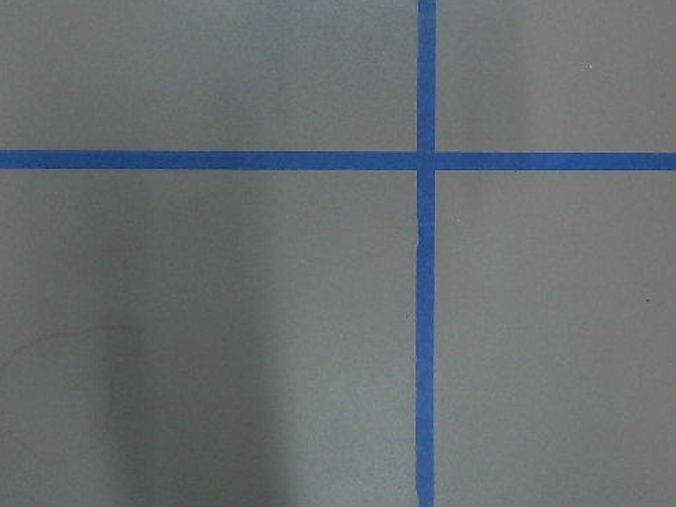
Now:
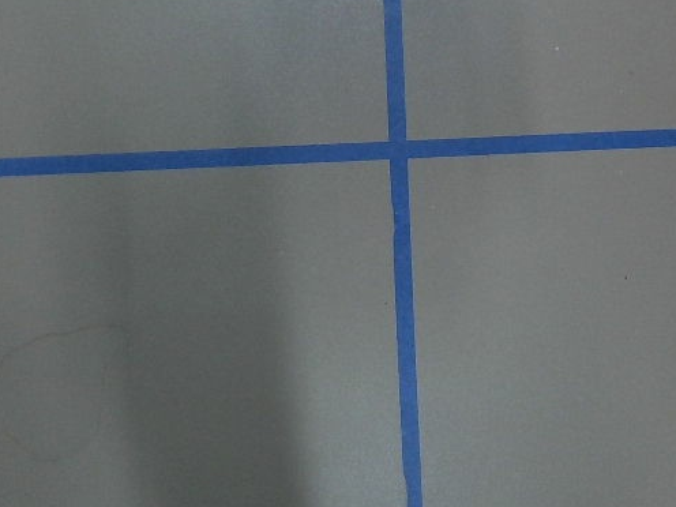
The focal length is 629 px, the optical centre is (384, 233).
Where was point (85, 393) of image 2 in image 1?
[93, 396]
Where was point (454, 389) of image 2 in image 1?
[471, 405]
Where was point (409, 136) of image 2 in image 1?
[438, 148]
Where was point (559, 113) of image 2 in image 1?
[589, 132]
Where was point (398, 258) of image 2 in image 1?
[420, 271]
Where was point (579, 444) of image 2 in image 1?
[593, 465]
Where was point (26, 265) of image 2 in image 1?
[37, 262]
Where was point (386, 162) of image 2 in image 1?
[413, 173]
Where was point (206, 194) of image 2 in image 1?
[227, 197]
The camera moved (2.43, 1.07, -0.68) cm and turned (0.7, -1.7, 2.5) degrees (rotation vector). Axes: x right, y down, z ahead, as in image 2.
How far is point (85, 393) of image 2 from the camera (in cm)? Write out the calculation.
Match in image 1: (93, 396)
Lens distortion: small
With the camera's turn undone = (93, 396) rotated by (-0.7, 1.7, -2.5) degrees = (122, 414)
Disparity in x = 122 - 85 = 37 px
Pixels from centre = 122 - 384 = -262 px
Depth = (focal length * move right - pixels from centre * move ahead) / disparity = (629 * 2.43 - (-262) * (-0.68)) / 37 = (1528.47 - 178.16) / 37 = 1350.31 / 37 = 36.5 cm
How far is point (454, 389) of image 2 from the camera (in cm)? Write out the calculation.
Match in image 1: (471, 405)
Lens distortion: small
With the camera's turn undone = (471, 405) rotated by (-0.7, 1.7, -2.5) degrees = (498, 410)
Disparity in x = 498 - 454 = 44 px
Pixels from centre = 498 - 384 = 114 px
Depth = (focal length * move right - pixels from centre * move ahead) / disparity = (629 * 2.43 - 114 * (-0.68)) / 44 = (1528.47 - (-77.52)) / 44 = 1605.99 / 44 = 36.5 cm
